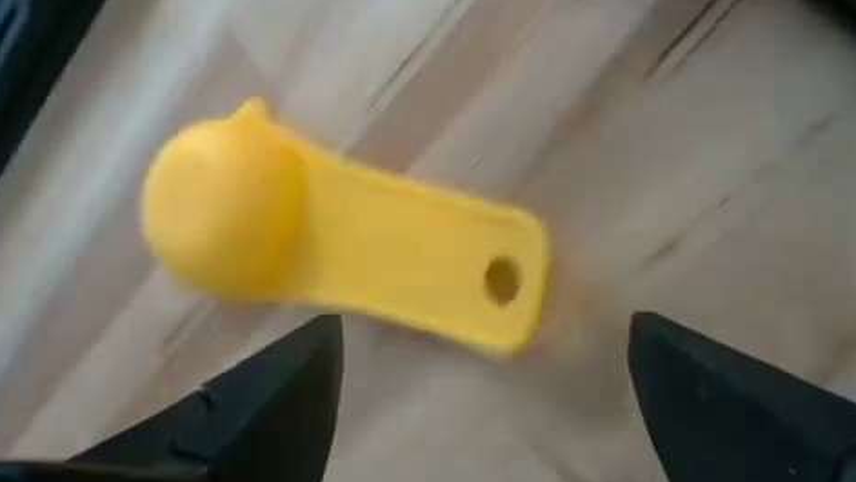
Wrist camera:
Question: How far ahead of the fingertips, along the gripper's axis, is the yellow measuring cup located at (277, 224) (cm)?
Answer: 5.2

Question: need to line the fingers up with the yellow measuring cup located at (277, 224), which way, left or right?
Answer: left

